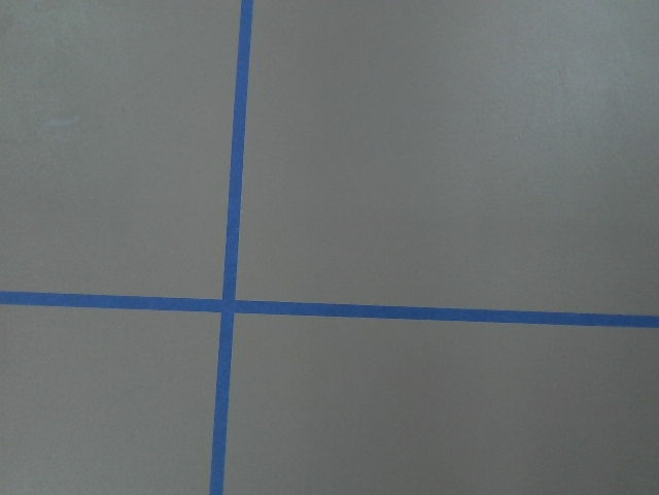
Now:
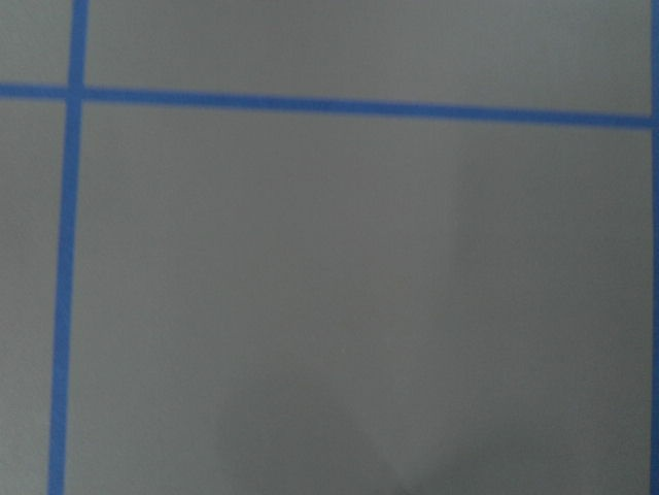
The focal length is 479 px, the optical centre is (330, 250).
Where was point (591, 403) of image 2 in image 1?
out of view
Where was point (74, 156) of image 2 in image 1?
[227, 354]
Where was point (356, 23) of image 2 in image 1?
[455, 238]
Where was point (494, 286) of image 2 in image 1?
[576, 464]
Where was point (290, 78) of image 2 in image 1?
[402, 286]
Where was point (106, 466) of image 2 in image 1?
out of view
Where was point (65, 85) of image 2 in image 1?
[220, 297]
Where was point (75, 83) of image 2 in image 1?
[228, 296]
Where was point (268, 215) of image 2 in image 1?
[384, 403]
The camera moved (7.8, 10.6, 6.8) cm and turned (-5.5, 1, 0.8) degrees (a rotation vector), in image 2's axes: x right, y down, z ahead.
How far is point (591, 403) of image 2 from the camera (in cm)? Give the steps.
In image 1: out of view, so can't triangulate
Depth by eye ≈ 33.3 cm
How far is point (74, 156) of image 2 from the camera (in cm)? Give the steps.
In image 1: (227, 354)
Lens distortion: small
Corrected for the turn = (227, 354) rotated by (5.5, -1, -0.8) degrees = (221, 308)
Disparity in y = 308 − 156 = 152 px
Pixels from centre = 308 − 250 = 58 px
Depth = (focal length × move down − pixels from centre × move ahead) ÷ disparity = (479 × 10.6 − 58 × 6.8) ÷ 152 = (5077.4 − 394.4) ÷ 152 = 4683 ÷ 152 = 30.8 cm
